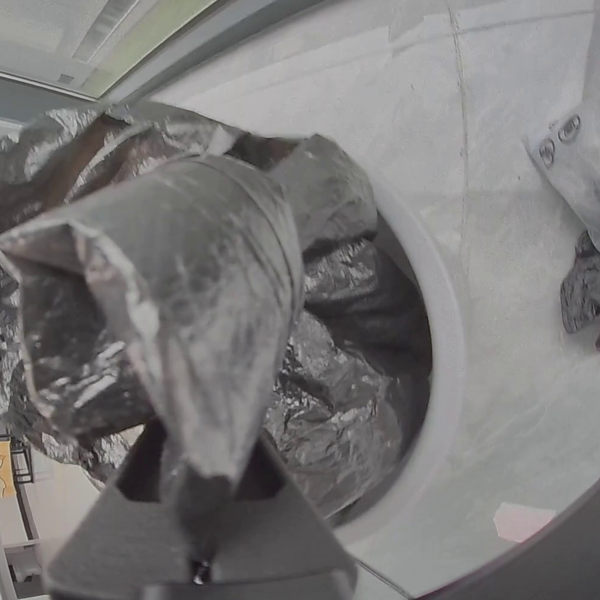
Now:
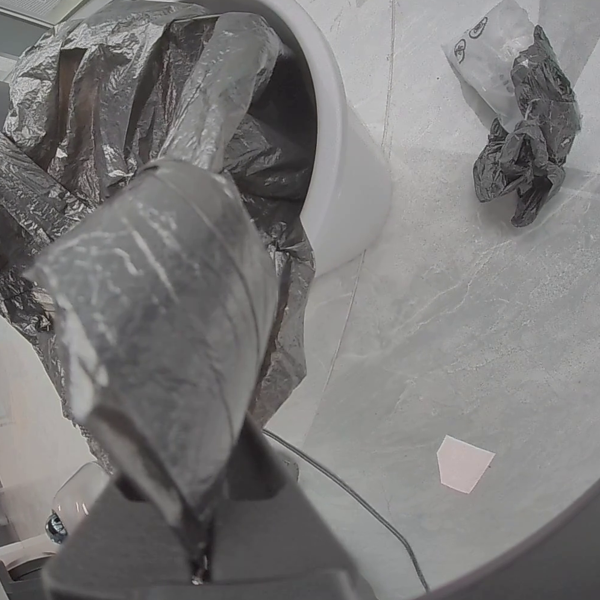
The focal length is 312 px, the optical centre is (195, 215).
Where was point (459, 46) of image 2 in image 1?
[546, 148]
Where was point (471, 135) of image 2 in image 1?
[556, 246]
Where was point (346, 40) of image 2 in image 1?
[412, 131]
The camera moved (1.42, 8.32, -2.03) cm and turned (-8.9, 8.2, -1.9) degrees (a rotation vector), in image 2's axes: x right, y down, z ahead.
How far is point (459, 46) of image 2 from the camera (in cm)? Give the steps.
In image 1: (546, 148)
Lens distortion: too large to triangulate
Depth by eye: about 20.9 cm
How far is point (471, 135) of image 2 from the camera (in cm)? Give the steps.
In image 1: (556, 246)
Lens distortion: too large to triangulate
Depth by eye: about 23.6 cm
